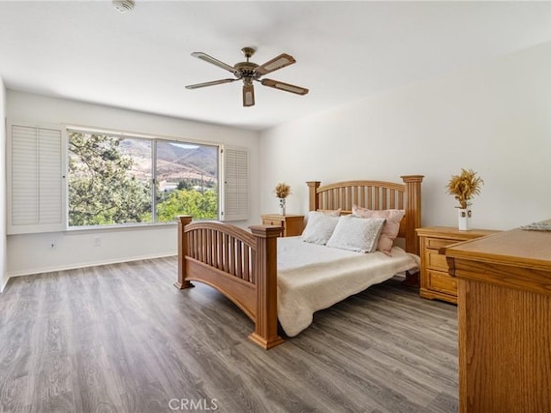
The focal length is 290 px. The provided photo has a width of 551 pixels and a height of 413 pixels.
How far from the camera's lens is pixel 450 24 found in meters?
2.41

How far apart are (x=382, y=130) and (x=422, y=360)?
305 centimetres

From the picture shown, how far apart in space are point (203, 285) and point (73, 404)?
2.04 metres

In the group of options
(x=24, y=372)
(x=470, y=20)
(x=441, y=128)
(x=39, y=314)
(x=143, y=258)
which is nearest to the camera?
(x=24, y=372)

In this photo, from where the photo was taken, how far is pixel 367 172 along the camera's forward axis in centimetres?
429

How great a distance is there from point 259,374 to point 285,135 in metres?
4.67

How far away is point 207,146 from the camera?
5924 mm

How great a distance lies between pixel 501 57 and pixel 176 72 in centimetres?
349

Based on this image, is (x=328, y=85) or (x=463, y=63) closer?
(x=463, y=63)

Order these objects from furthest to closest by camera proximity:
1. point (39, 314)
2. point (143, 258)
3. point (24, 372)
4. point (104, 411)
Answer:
point (143, 258) > point (39, 314) > point (24, 372) > point (104, 411)

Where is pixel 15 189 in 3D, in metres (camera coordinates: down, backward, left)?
(-0.23, -4.00, 3.46)

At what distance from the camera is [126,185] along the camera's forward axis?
5048 millimetres

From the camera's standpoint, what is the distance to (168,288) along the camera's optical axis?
3508mm

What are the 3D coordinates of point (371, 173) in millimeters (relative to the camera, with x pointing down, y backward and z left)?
(-478, -4239, -1399)

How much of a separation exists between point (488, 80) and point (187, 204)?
4.95 meters

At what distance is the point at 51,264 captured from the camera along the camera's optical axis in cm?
436

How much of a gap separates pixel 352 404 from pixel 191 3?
283 centimetres

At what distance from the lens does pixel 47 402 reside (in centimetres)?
160

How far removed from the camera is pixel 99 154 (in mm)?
4834

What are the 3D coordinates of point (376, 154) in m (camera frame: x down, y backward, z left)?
(-0.75, -4.17, -1.45)

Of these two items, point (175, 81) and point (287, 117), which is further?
point (287, 117)

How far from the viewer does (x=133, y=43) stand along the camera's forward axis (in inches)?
108

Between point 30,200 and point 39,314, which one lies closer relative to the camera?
point 39,314
